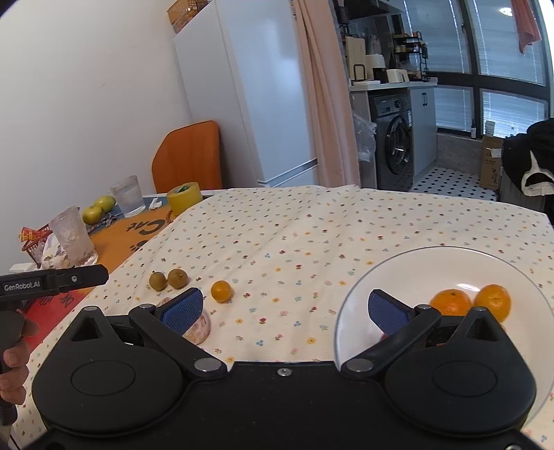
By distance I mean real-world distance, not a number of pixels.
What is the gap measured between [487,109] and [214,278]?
2.713 meters

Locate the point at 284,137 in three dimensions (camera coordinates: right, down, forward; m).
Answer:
(-0.003, -0.387, 1.047)

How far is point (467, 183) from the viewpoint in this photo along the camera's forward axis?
1.877 metres

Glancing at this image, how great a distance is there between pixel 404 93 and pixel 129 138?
1820 millimetres

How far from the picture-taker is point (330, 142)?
116.4cm

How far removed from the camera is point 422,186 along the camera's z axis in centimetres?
197.6

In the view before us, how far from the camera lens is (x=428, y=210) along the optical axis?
0.367 metres

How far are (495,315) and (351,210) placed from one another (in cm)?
27.4

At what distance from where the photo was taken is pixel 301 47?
948 mm

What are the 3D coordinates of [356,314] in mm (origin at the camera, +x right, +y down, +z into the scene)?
(60, 71, 202)

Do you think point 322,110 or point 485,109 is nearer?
point 322,110

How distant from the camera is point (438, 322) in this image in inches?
2.92

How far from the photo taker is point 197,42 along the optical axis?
2.900 ft

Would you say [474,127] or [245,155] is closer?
[245,155]

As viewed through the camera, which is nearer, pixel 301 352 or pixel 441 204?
pixel 301 352

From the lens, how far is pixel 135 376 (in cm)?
4.6

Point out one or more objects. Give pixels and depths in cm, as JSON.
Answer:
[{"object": "white plate", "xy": [450, 256], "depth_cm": 22.4}]

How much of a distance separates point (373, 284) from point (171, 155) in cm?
123.4
